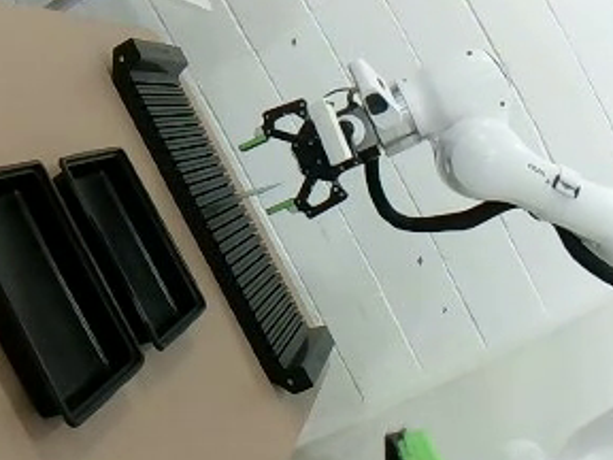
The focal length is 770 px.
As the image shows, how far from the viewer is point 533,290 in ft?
6.527

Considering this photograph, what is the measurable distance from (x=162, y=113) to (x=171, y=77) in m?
0.114

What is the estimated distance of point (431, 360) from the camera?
2.071 meters

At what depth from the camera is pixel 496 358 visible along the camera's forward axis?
2022mm

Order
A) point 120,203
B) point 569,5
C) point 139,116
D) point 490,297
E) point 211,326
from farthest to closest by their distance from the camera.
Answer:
1. point 490,297
2. point 569,5
3. point 139,116
4. point 211,326
5. point 120,203

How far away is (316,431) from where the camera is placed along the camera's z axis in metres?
2.180

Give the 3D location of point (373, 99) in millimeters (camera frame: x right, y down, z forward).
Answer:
(81, -154, 902)

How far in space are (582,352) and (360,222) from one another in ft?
2.276

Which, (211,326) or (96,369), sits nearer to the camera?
(96,369)

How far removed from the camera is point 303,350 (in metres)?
0.982

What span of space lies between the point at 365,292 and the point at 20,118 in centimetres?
151.4

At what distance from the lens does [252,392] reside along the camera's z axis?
0.861 metres

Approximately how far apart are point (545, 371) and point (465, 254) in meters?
0.387

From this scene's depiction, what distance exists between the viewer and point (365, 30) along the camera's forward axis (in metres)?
1.969

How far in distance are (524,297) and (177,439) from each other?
1.508 m

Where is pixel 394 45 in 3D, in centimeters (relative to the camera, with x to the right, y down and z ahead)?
(23.6, -47.5, 196.1)

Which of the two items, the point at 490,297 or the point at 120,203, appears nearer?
the point at 120,203

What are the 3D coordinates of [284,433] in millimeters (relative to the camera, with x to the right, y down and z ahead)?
(-23, 238, 886)

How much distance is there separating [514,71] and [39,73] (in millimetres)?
1446

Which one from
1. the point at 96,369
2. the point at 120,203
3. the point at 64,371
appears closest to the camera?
the point at 64,371

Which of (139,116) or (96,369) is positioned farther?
(139,116)

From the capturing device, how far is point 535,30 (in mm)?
1877

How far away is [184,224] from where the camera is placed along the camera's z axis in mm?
902
